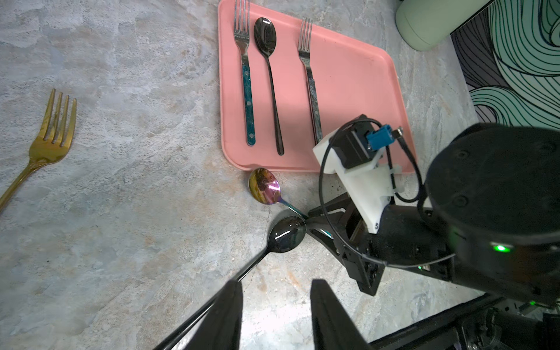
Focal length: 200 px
Which side should I shove the gold fork at (49, 148) from, left or right, so it slides out of the frame across the closer side edge? right
If the arms must not cross, with one working from the image's left and the other from its right, which object goes to the right arm, the grey-handled fork at (304, 43) or the gold fork at (49, 148)? the grey-handled fork
If only the grey-handled fork at (304, 43) can be moved, which way, left or right, should it go in the camera image to line up with the gripper? left
